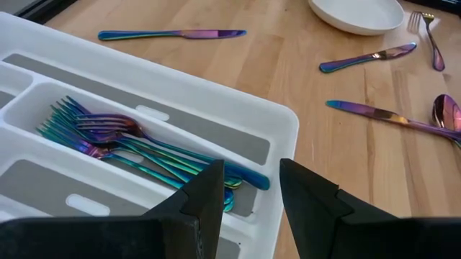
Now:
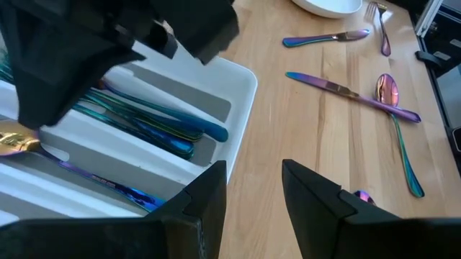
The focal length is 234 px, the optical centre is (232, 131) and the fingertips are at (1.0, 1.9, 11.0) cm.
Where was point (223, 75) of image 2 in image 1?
[257, 111]
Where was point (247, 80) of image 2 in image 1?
[284, 114]
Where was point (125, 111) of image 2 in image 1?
[162, 159]
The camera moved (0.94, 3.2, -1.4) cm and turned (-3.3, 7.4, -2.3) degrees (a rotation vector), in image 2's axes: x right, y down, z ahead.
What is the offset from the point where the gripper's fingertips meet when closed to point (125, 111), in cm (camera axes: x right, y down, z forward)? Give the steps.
Match in image 1: (162, 159)
Lens distortion: small
Corrected for the turn = (162, 159) rotated by (3.3, -7.4, 2.3) degrees = (127, 143)
Shift in y = 143 - 111 = 32 px
Pixels from centre = 143 - 131 = 12 px
Depth = (focal length * move down - pixels from centre * move ahead) / shift = (234 * 3.2 - 12 * (-1.4)) / 32 = (748.8 - (-16.8)) / 32 = 765.6 / 32 = 23.9 cm
Right of the camera = (x - centre x) * depth / focal length = (125 - 232) * 23.9 / 234 = -10.9 cm
Down from the camera = (y - centre y) * depth / focal length = (111 - 131) * 23.9 / 234 = -2.0 cm
Offset = (right, down, depth) - fingertips = (-10.9, -2.0, 23.9) - (1.0, 1.9, 11.0) = (-11.9, -3.9, 12.9) cm
Would the fingertips close on that exact spot? no
